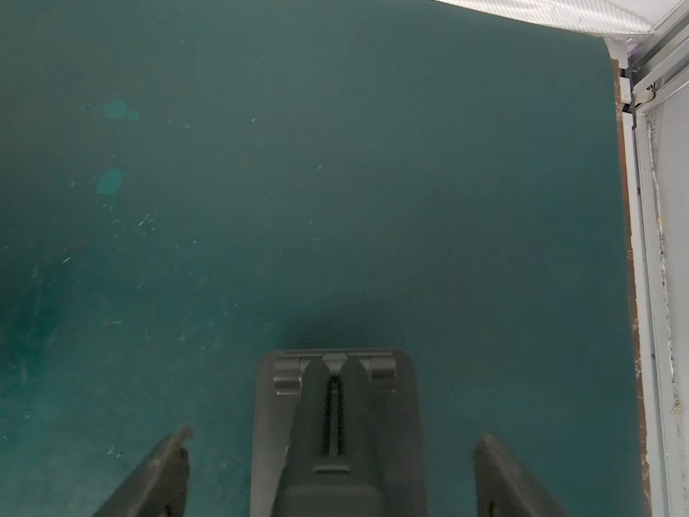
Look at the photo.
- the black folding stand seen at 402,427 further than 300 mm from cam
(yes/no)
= no
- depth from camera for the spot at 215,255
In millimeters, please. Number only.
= 211
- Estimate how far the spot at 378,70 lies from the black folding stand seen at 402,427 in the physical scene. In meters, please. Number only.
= 0.199
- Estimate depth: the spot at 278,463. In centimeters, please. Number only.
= 16.7
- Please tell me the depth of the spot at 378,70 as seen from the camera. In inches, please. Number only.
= 10.0
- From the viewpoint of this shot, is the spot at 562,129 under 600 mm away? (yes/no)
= yes
